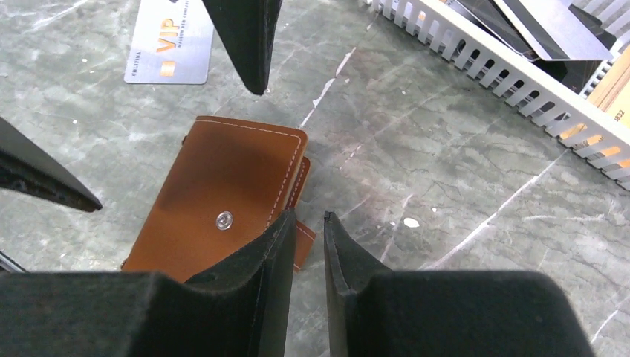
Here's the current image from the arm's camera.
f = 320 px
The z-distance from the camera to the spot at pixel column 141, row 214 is 18.5 cm.
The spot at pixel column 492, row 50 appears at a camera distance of 16.3 cm.
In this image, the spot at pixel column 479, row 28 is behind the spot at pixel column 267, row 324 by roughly 9.2 cm.
